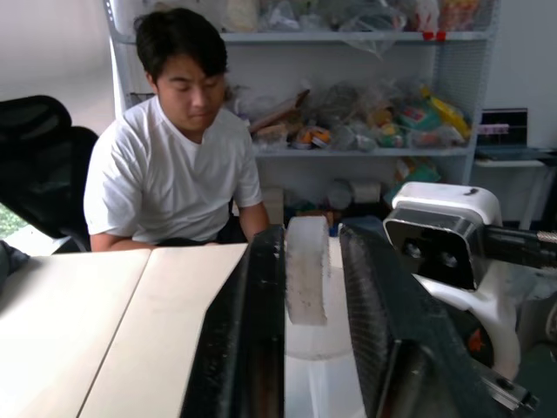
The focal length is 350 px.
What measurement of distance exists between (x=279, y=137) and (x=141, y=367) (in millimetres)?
1213

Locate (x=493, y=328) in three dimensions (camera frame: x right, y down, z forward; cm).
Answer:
(10.7, 5.8, 16.8)

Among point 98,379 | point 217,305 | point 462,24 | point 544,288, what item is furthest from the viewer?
point 462,24

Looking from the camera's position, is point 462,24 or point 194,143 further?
point 462,24

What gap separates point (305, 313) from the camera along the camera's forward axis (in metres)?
0.10

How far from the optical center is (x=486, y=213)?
14.6 cm

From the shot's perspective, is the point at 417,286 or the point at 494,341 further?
the point at 494,341

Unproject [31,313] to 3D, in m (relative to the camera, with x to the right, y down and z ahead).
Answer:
(-0.328, 0.136, 0.454)

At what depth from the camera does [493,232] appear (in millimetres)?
146

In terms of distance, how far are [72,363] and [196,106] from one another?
55.1 centimetres

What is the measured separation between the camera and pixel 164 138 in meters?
0.84

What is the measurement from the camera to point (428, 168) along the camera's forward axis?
155.3cm

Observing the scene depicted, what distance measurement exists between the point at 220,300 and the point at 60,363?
0.42 meters

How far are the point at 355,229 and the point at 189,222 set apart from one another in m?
0.91

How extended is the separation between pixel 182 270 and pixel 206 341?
0.52 m

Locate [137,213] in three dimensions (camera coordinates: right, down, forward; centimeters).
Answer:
(-34.4, 0.4, 84.5)

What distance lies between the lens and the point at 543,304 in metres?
0.21

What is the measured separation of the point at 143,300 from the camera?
0.48 m

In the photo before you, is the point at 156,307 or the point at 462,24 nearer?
the point at 156,307

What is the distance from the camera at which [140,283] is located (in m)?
0.52

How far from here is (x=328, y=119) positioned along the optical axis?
1574 millimetres

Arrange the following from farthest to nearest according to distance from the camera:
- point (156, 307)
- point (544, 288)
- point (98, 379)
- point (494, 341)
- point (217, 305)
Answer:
1. point (156, 307)
2. point (98, 379)
3. point (544, 288)
4. point (494, 341)
5. point (217, 305)

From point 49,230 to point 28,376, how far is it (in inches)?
26.99
